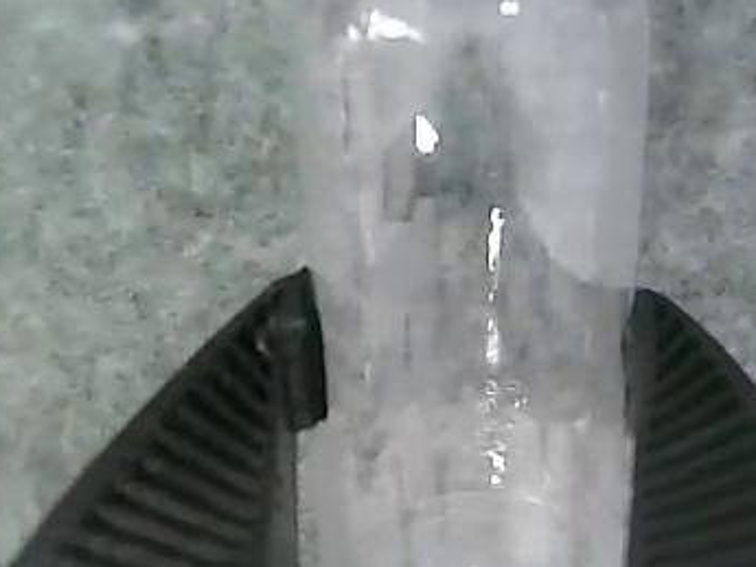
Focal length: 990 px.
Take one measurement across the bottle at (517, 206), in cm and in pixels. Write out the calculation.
Actual span: about 4.4 cm
Edge pixels: (305, 206), (638, 206)
Span in the image = 638 - 305 = 333 px
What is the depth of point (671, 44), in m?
0.131
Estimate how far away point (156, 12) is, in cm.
12.7
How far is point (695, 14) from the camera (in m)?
0.130
